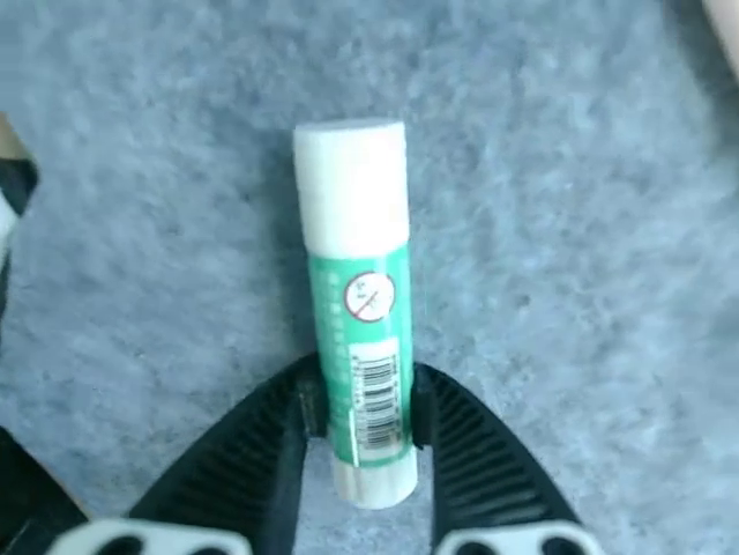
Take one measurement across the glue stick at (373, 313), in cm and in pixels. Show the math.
True span ≈ 1.8 cm
Endpoints: (316, 316), (410, 312)
Span in pixels = sqrt((410 - 316)^2 + (316 - 312)^2) = 94 px
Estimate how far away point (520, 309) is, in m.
0.113
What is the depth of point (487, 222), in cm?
10.6
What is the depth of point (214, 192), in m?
0.105
